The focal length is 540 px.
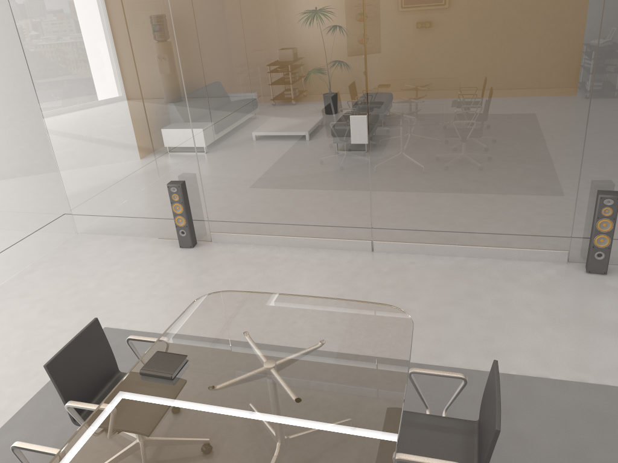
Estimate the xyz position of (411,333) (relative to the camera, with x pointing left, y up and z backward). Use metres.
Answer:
(-0.53, -0.53, -2.76)

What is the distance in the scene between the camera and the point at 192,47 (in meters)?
4.77

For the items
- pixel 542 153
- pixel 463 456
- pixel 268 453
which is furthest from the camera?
pixel 542 153

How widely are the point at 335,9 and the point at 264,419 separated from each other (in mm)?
3294

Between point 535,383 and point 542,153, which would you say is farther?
point 542,153

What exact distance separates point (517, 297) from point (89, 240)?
4447 mm

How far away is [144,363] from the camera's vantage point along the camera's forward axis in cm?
273

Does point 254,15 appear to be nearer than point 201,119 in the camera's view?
Yes

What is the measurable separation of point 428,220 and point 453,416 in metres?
2.08

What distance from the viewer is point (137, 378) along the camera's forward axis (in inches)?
103

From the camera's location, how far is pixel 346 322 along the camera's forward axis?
290 centimetres

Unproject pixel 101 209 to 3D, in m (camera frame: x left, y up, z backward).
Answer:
(2.28, 0.24, -5.89)

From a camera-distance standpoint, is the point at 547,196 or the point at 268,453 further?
the point at 547,196

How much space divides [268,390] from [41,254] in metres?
4.17

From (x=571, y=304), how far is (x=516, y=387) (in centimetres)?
113

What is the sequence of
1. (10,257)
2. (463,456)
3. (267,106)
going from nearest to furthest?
(463,456) < (267,106) < (10,257)

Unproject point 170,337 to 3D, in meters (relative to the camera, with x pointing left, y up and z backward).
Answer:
(0.75, -0.58, -2.91)

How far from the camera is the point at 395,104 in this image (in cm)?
449

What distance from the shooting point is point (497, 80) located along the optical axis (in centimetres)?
419

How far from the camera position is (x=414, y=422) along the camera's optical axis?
8.55 ft

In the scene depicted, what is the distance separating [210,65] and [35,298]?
2.65 m

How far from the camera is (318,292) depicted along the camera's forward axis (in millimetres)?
4564

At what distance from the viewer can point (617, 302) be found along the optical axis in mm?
4077
